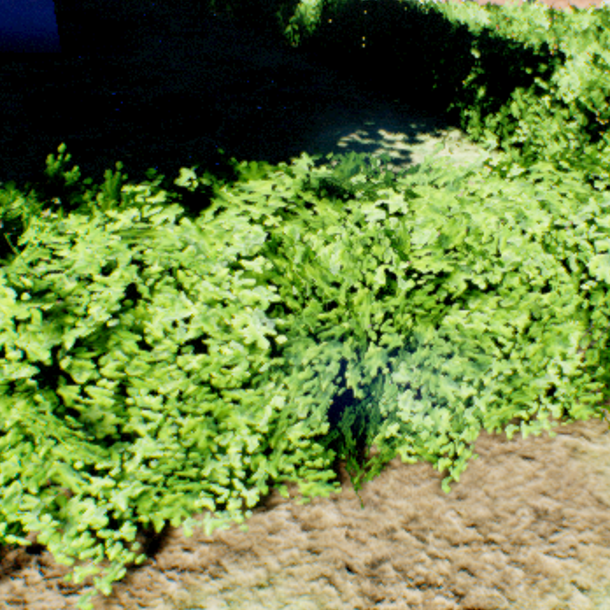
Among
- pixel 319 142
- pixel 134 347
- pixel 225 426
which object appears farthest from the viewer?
pixel 319 142

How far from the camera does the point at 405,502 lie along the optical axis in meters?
4.42

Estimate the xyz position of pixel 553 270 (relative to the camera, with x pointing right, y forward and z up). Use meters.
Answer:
(1.77, 3.75, 0.25)

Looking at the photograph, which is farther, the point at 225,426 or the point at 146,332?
the point at 225,426

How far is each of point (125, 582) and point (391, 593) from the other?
1.71 metres

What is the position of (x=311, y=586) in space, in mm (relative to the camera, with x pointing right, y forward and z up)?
(79, 3912, -1821)

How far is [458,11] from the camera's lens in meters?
17.5

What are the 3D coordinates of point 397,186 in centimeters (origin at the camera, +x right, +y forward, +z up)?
(70, 405, 89)

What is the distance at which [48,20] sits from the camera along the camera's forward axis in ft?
53.3

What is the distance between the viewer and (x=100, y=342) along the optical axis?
125 inches

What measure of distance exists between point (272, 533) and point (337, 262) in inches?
81.6

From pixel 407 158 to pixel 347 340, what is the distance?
8.22 m

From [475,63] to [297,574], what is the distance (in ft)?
33.7

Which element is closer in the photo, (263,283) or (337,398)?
(263,283)

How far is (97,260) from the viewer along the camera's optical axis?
116 inches

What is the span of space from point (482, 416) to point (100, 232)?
10.5ft

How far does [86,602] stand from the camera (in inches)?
145

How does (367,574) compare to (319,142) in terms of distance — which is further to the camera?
(319,142)

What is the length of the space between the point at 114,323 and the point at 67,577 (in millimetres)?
1719

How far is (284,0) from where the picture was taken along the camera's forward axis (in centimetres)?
2078

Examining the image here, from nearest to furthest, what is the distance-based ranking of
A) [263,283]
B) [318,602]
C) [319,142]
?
[263,283] < [318,602] < [319,142]

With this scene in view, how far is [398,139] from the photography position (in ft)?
39.3

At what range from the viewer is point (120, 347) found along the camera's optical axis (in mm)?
3123
